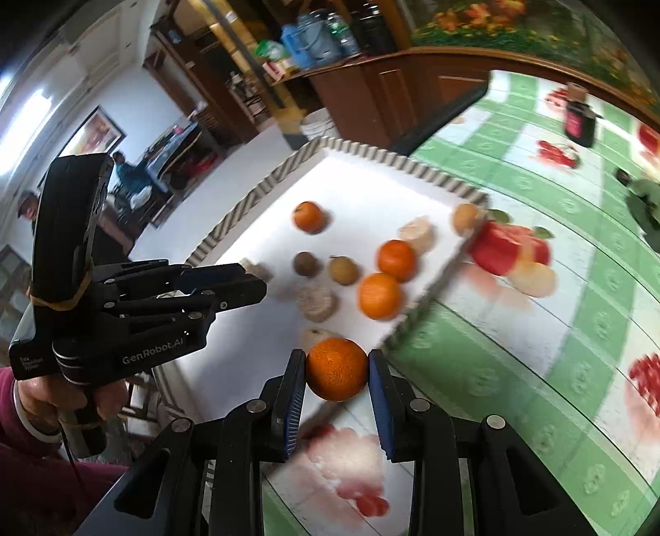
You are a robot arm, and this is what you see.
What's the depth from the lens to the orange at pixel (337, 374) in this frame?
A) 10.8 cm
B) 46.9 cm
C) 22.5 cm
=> A) 10.8 cm
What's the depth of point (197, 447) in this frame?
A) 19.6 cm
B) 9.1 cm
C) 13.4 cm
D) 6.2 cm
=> D) 6.2 cm
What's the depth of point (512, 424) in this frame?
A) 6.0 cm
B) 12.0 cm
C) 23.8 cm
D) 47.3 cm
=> B) 12.0 cm
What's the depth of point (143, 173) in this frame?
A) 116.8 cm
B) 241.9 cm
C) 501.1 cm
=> B) 241.9 cm
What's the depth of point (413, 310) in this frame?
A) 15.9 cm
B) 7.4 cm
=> A) 15.9 cm
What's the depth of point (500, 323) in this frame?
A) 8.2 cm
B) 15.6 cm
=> B) 15.6 cm
